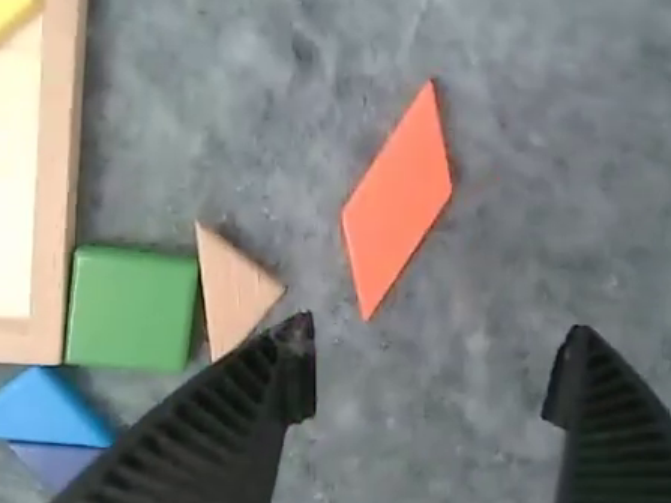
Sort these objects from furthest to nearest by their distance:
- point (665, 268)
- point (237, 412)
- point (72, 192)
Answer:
1. point (665, 268)
2. point (72, 192)
3. point (237, 412)

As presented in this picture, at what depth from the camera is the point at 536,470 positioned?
0.771ft

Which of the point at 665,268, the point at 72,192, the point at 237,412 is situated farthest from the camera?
the point at 665,268

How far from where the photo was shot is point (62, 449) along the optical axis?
212mm

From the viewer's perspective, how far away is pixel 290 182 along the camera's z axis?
21.0cm

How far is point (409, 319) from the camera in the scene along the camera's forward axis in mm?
221

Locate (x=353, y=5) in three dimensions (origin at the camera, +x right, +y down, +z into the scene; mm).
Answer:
(5, -74, 201)

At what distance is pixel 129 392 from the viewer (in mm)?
218

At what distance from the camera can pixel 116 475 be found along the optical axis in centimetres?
9.0

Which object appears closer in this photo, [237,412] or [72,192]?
[237,412]

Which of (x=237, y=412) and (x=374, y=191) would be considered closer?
(x=237, y=412)

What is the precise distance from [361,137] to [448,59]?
3.6cm

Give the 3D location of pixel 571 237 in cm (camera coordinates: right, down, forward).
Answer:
(7.7, -0.4, 22.0)

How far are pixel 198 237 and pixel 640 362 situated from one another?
15.2cm

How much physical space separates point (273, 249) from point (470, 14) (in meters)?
0.094

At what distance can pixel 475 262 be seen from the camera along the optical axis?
21.9 centimetres

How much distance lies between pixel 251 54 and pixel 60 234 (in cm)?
7.6

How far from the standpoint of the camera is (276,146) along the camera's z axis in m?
0.208

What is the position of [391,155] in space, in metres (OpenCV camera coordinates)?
(0.017, -0.029, 0.205)

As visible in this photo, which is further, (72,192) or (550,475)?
(550,475)

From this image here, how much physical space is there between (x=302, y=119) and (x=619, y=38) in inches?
4.03

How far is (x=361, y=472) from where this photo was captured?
22.9 cm

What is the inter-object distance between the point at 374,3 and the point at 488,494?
165mm
